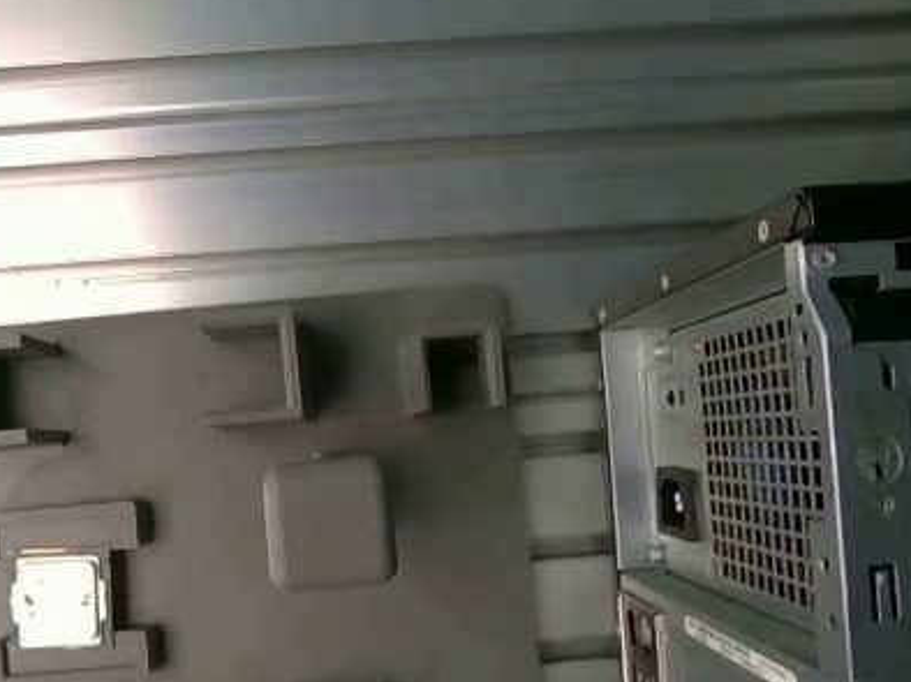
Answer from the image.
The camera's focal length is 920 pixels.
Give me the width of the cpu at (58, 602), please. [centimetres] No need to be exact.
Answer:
The cpu at (58, 602): about 4 cm.
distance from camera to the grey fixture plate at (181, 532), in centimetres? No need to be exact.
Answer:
Approximately 35 cm.
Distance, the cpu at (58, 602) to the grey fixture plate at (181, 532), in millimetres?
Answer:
50 mm
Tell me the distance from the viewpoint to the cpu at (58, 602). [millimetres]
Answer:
That's 332 mm.
